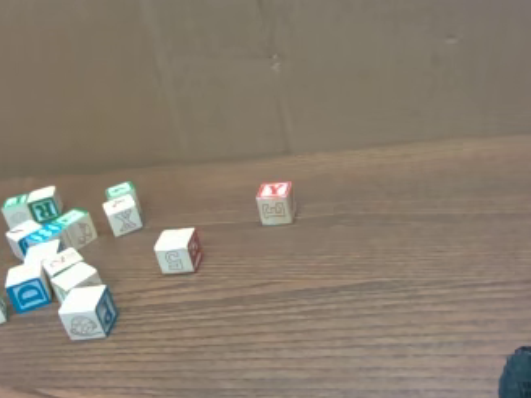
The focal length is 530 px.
Q: Splitting the image with a vertical line between the small pale cube located at (88, 313) and the hammer-print cube located at (276, 198), is the hammer-print cube located at (276, 198) in the right or left part?
A: right
Q: Supposing the image were spun a quarter turn four times, would the hammer-print cube located at (276, 198) lie to the right or left of the small pale cube located at (88, 313)?
A: right
Q: After turning the picture upside down, would the small pale cube located at (88, 313) end up nearer the bottom edge than the hammer-print cube located at (276, 198)?
A: no
